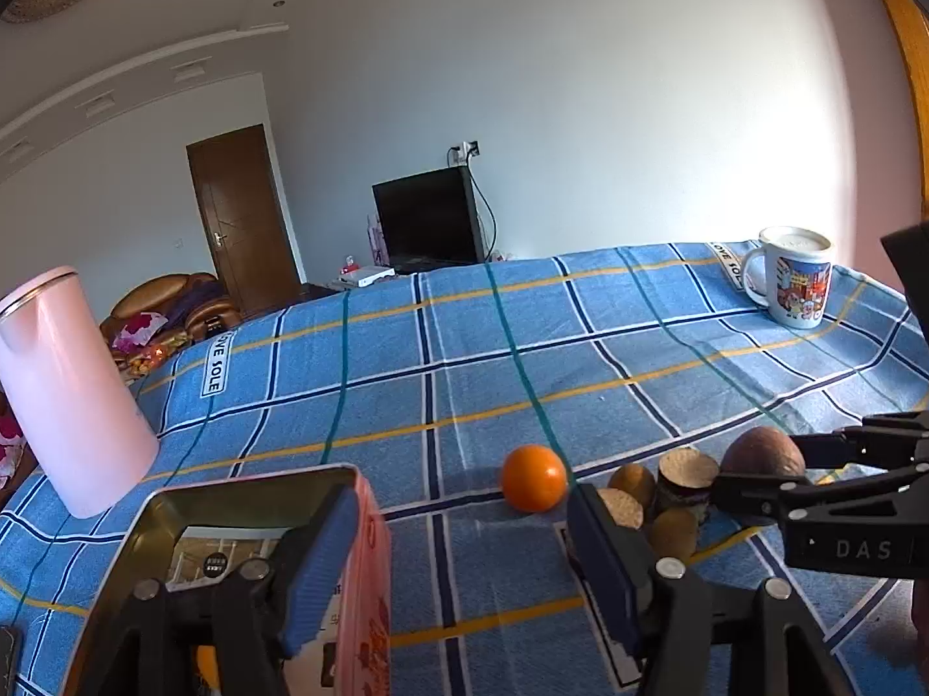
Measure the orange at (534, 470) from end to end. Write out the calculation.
Actual size ≈ 3.5 cm
Opposite edges: (534, 445), (534, 512)
Size in the image = 512 − 445 = 67 px
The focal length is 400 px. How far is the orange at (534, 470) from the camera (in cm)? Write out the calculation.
Depth = focal length × actual size ÷ size in the image = 400 × 3.5 ÷ 67 = 20.9 cm
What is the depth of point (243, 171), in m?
3.296
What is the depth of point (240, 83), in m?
2.804
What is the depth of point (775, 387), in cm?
23.9
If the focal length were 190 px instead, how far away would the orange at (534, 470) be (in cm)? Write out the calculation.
Depth = focal length × actual size ÷ size in the image = 190 × 3.5 ÷ 67 = 9.9 cm
